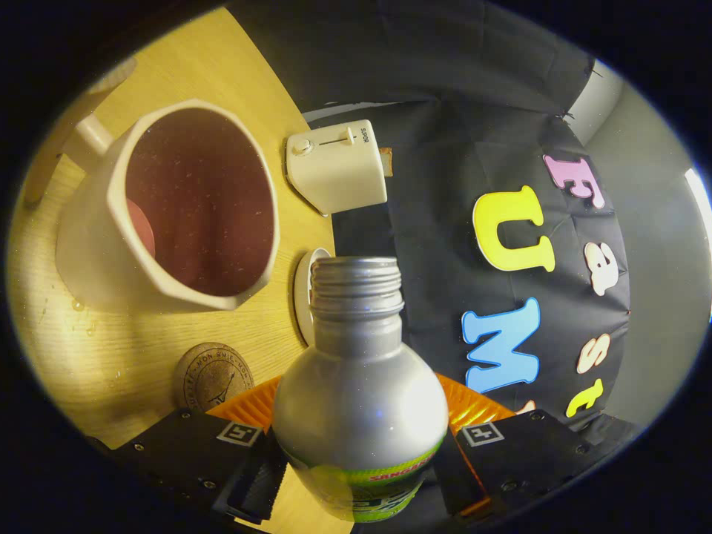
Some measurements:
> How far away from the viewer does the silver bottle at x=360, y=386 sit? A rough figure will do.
approx. 7cm
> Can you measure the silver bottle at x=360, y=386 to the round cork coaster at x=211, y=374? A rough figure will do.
approx. 15cm
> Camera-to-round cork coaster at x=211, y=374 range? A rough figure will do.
approx. 15cm
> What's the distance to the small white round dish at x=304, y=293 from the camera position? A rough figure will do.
approx. 32cm
